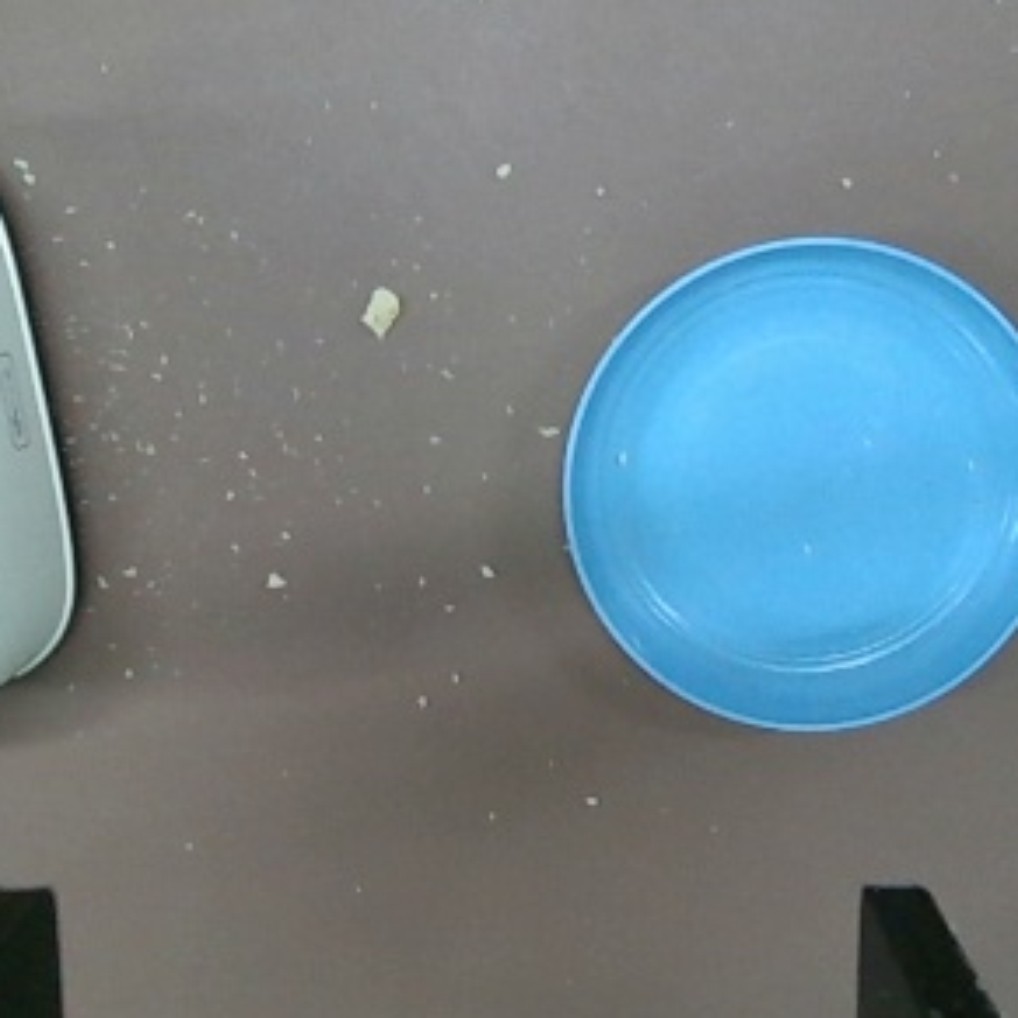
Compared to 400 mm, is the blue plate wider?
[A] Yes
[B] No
[B]
